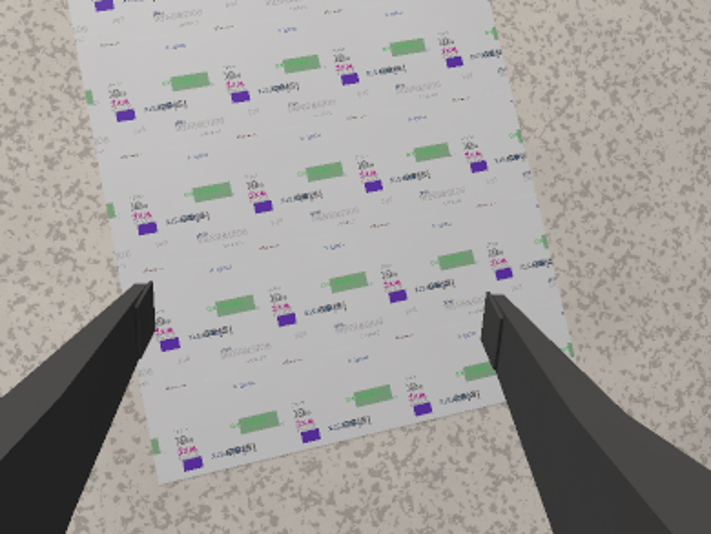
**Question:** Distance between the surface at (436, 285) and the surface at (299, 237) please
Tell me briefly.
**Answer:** ~7 cm

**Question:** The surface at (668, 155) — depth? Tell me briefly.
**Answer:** It's about 39 cm away.

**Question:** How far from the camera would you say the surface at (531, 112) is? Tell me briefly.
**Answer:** Close to 38 cm.

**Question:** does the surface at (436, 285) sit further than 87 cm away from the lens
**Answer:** no

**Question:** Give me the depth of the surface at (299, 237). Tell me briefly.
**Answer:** 35 cm or so.

